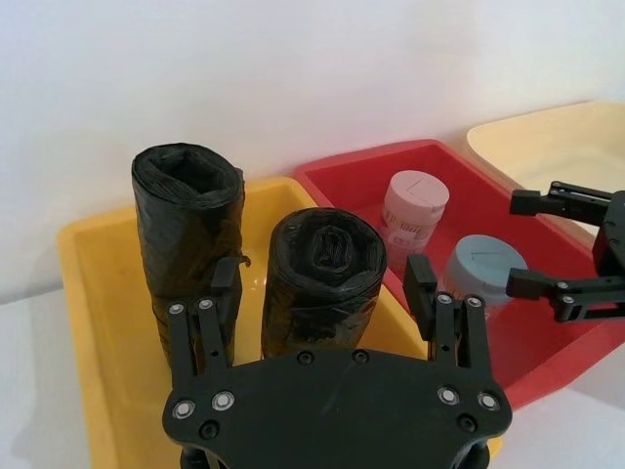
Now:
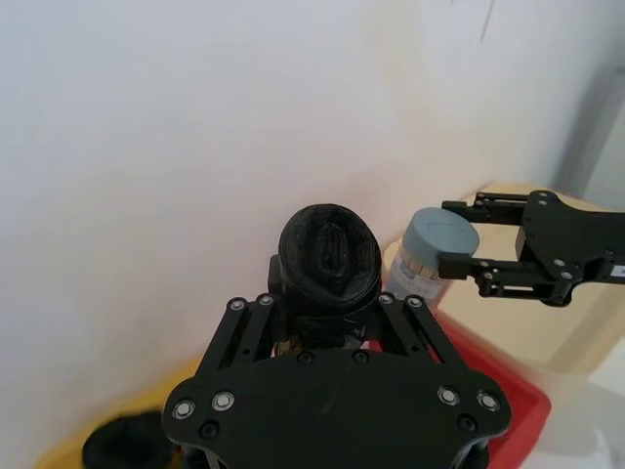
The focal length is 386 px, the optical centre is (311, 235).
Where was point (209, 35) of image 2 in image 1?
out of view
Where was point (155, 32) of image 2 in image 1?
out of view
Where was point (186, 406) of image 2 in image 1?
on the gripper
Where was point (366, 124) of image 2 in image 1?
out of view
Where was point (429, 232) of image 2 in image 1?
moved
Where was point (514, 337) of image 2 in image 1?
hidden
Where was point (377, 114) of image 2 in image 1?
out of view
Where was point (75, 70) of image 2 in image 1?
out of view
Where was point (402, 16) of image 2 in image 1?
out of view
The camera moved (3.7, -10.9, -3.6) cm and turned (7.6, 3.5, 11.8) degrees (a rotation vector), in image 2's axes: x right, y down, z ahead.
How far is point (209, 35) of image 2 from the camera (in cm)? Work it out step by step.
Match in image 1: out of view, so can't triangulate
Depth ≈ 25.3 cm
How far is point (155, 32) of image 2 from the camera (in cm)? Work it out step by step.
Match in image 1: out of view, so can't triangulate
Depth ≈ 23.1 cm
